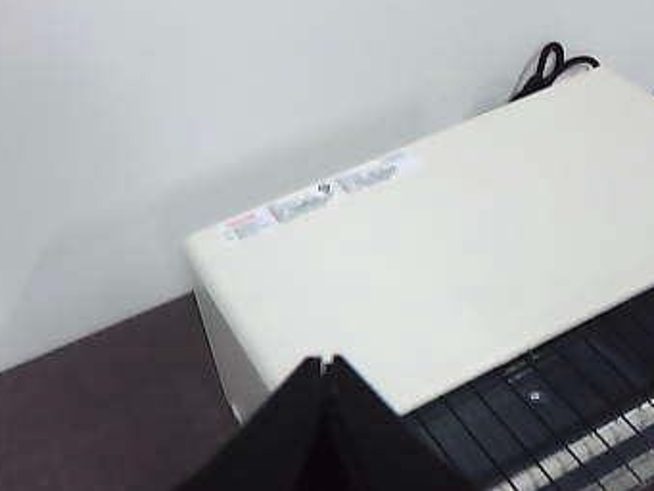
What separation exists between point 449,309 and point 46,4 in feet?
1.227

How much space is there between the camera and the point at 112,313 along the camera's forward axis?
0.837m

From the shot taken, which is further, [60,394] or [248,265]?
[60,394]

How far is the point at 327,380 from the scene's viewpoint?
12.1cm

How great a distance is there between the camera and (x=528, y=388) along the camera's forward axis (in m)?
0.664

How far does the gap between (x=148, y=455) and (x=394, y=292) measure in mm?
306

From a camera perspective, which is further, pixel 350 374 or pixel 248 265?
pixel 248 265

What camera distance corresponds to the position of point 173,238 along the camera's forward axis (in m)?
0.817

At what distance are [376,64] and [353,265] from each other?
0.311 meters

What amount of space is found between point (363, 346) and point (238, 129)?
0.336 m

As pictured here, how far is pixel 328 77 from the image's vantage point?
2.580 feet

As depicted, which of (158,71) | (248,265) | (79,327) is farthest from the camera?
(79,327)

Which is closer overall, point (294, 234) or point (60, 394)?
point (294, 234)

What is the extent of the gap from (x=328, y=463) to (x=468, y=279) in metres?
0.422

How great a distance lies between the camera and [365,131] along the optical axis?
0.843 meters

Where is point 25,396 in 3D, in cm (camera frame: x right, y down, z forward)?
(-26.9, 13.5, 78.7)

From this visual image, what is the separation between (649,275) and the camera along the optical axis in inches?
20.07

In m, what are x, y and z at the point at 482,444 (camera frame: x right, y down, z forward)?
(0.111, 0.142, 0.629)

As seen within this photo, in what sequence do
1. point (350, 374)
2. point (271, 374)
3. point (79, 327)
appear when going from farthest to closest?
point (79, 327) > point (271, 374) > point (350, 374)

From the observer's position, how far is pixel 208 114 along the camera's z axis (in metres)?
0.752

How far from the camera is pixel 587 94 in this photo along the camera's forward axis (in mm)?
656

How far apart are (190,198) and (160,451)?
0.225 m

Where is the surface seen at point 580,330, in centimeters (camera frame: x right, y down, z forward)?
(20.1, 6.8, 69.7)
